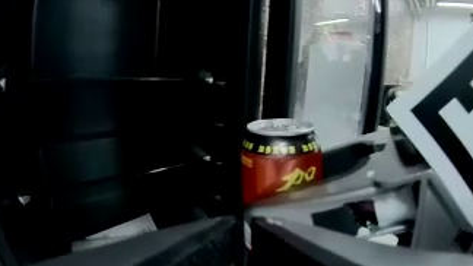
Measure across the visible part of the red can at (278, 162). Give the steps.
Actual size ≈ 5.8 cm
Edges: (241, 162), (321, 162)
Size in pixels = 321 - 241 = 80 px
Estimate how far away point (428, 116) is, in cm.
7.1
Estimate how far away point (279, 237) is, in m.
0.080
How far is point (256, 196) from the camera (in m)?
0.152
